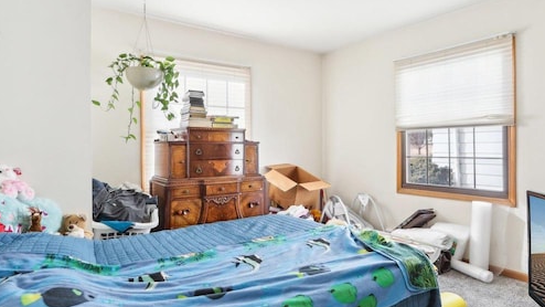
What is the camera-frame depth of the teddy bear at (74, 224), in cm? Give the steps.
Opposite edges: (58, 230), (93, 235)
Real size across the view ≈ 22.4 cm
Size in pixels = sqrt((93 - 58)^2 + (235 - 230)^2) = 35 px
Focal length ≈ 320 px
Depth = focal length * real size / size in pixels = 320 * 22.4 / 35 = 204.8 cm
